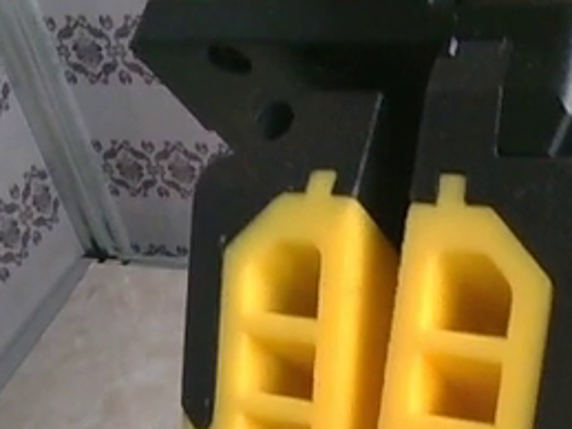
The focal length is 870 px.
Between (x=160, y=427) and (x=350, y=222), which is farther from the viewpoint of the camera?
(x=160, y=427)

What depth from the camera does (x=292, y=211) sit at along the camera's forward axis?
12.1cm

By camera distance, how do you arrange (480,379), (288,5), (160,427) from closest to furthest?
(480,379)
(288,5)
(160,427)

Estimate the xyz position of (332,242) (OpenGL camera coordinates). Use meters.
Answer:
(0.006, -0.004, -0.116)

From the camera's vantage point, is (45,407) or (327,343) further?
(45,407)

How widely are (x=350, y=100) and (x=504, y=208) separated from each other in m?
0.030

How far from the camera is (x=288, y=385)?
12.5 cm

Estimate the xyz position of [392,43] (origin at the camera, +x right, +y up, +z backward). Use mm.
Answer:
(14, 23, -120)

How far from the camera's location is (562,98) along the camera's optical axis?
10.4cm

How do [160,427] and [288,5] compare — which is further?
[160,427]

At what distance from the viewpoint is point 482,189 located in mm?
107

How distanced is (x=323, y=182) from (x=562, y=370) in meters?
0.042

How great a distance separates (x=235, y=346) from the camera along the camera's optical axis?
121mm

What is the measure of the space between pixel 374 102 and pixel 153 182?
85.9 centimetres

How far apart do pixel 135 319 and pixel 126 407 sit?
119 mm

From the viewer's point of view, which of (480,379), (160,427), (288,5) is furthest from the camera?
(160,427)

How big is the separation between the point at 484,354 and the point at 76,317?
32.54 inches

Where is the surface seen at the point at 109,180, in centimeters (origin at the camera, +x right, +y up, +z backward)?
(-18.7, 3.4, -98.6)

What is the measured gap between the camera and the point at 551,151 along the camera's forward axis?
0.103 meters

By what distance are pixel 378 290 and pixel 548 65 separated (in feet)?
0.121

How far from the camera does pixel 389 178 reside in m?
0.123

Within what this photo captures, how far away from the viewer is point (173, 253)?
1.016m

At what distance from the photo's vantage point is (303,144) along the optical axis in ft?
0.408
